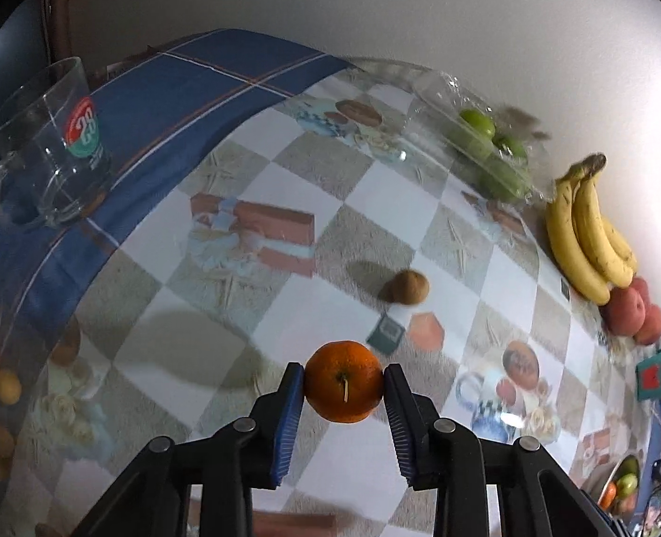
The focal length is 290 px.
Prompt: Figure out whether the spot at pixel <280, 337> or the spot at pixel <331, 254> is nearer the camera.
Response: the spot at pixel <280, 337>

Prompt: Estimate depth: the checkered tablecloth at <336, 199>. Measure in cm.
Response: 21.7 centimetres

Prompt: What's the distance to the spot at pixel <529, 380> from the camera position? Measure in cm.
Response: 19.4 centimetres

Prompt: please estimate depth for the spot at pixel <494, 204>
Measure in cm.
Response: 27.8 centimetres

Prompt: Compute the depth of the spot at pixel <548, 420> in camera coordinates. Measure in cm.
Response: 18.2 centimetres

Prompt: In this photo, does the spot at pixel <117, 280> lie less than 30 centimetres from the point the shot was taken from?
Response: yes

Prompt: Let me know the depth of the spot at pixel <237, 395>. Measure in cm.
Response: 14.7 centimetres

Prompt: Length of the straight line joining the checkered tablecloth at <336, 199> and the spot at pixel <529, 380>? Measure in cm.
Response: 22.6 centimetres

